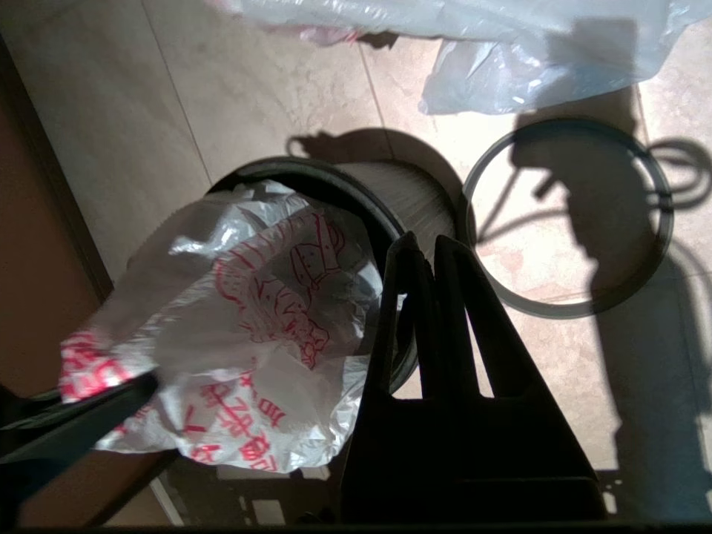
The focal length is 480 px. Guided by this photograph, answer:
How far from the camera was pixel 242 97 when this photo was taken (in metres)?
0.70

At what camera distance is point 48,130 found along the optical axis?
86.7cm

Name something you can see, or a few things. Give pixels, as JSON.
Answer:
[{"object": "new bag", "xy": [238, 311]}]

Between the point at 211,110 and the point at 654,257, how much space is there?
642 mm

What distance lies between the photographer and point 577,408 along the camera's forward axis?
2.140ft

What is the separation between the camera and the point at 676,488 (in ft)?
2.06

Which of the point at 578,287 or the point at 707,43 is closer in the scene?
the point at 707,43

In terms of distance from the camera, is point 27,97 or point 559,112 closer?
point 559,112

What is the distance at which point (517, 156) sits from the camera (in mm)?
582

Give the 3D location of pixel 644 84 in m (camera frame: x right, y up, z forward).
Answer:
(0.320, 0.204, 0.505)

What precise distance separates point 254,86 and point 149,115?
19.9 cm

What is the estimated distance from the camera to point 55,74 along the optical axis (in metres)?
0.81

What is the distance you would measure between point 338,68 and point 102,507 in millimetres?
830

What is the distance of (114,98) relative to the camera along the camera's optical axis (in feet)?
2.58

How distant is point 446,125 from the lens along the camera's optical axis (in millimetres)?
609

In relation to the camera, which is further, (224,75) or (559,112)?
(224,75)

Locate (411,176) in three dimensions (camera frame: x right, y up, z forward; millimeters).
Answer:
(67, 108, 571)

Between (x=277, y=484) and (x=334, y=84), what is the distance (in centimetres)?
74.0
